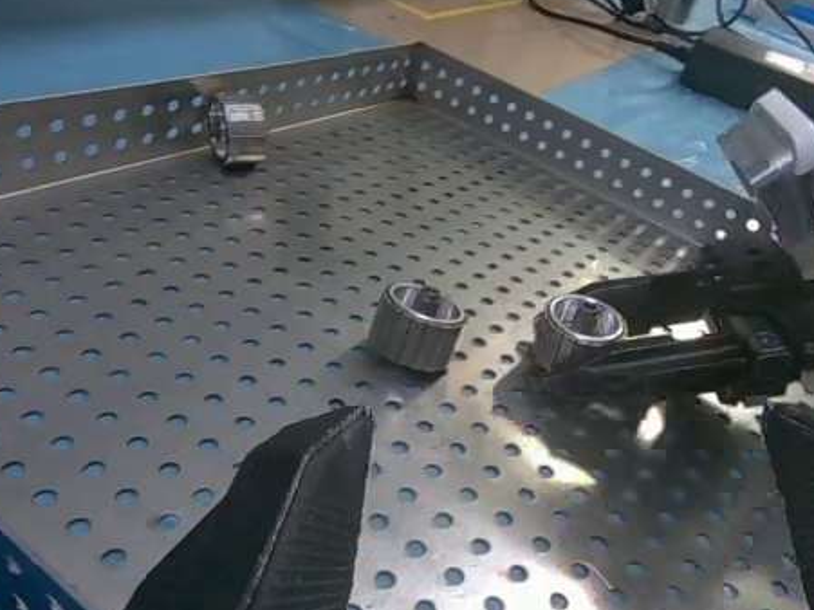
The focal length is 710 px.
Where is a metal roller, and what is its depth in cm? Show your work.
Location: (417, 322)
Edges: (376, 310), (455, 342)
Apparent size = √((455 - 376)² + (342 - 310)²) = 85 px
Actual size ≈ 3.2 cm
Distance = focal length · actual size / apparent size = 710 · 3.2 / 85 = 26.7 cm
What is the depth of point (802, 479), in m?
0.093
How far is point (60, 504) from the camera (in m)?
0.194
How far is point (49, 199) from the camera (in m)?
0.303
